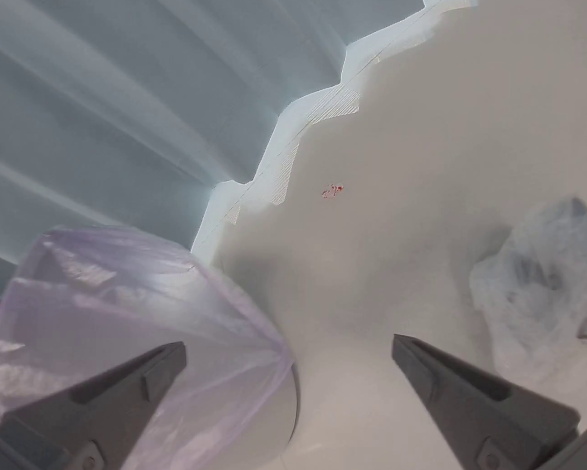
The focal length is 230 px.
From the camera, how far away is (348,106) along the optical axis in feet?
1.132

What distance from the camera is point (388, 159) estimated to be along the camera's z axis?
0.853 feet

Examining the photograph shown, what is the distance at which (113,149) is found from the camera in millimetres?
312

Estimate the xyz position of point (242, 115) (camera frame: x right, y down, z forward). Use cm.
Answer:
(-8.3, -19.5, 35.5)

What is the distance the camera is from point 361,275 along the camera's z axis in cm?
22.8

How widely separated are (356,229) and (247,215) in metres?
0.211

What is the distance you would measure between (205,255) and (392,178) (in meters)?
0.347

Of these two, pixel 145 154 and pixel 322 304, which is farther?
pixel 145 154

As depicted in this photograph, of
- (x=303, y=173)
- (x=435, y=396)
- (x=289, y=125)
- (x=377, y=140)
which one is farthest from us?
(x=289, y=125)

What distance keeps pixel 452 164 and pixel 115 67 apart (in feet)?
1.330

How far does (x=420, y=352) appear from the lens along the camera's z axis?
0.079 m

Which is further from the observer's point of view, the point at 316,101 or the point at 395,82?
the point at 316,101

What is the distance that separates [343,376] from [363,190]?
20.0 centimetres

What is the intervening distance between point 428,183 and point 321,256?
0.464 feet

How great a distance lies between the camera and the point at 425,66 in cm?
27.8

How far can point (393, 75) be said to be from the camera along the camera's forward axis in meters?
0.313

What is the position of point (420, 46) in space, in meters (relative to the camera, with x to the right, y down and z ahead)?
(0.219, -0.320, 0.302)

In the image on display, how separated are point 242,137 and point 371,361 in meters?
0.352

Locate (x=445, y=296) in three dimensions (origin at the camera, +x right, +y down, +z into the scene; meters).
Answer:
(0.124, 0.051, 0.168)

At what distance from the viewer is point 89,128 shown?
0.278 m

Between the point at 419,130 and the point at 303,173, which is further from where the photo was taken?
the point at 303,173

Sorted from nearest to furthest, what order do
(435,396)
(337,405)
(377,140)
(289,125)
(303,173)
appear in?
(435,396) < (337,405) < (377,140) < (303,173) < (289,125)

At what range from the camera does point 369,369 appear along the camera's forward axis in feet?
0.600
